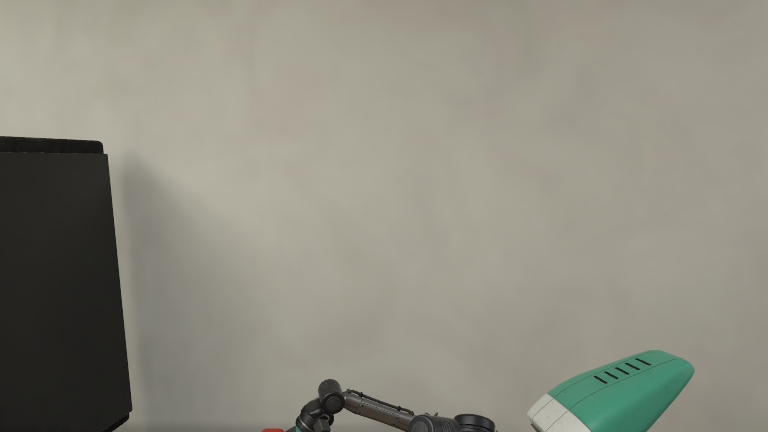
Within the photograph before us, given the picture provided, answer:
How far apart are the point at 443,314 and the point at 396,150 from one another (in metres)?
0.482

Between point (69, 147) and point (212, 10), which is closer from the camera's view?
point (69, 147)

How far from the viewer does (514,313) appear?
5.742 feet

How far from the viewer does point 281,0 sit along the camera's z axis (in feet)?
5.847

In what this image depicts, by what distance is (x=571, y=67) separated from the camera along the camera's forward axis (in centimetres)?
166.8

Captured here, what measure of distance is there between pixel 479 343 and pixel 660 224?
58.2 centimetres

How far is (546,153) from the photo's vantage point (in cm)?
169.8

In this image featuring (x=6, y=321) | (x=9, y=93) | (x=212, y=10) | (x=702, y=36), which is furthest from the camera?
(x=9, y=93)

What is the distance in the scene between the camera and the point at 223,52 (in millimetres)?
1824

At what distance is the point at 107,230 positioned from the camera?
5.712 feet

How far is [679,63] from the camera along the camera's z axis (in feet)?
5.325

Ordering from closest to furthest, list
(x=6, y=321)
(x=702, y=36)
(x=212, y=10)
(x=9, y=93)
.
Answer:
1. (x=6, y=321)
2. (x=702, y=36)
3. (x=212, y=10)
4. (x=9, y=93)

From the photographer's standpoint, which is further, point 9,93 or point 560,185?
point 9,93

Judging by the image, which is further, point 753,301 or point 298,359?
point 298,359

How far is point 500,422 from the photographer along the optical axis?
1784mm

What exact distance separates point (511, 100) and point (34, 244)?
1.240 m

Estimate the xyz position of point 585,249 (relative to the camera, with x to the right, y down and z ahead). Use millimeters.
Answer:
(545, 91, 1703)

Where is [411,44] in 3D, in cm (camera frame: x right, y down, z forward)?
(7.6, -47.2, 173.2)

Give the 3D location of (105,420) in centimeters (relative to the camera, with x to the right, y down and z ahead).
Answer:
(-74.8, 54.9, 169.1)

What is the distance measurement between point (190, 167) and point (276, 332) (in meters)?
0.553

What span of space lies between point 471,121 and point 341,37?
0.434 m

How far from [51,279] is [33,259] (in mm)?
77

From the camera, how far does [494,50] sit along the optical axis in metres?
1.697
